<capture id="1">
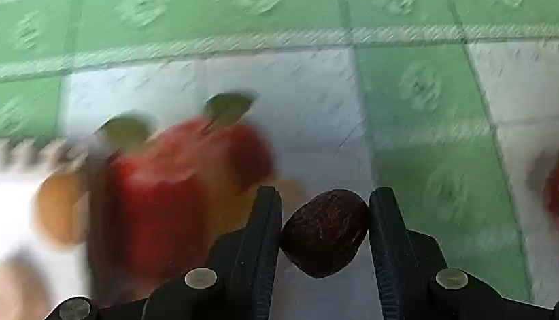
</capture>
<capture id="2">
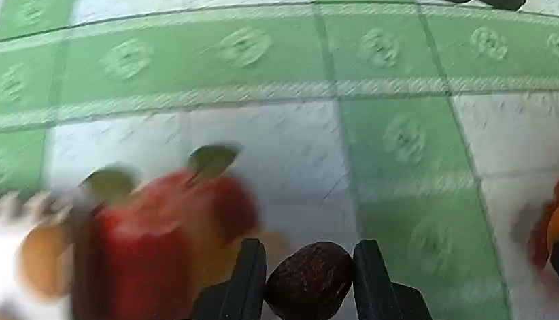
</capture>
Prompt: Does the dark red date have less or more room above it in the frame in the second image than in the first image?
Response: more

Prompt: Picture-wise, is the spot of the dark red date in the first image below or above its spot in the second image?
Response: above

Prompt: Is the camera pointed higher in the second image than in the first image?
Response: yes

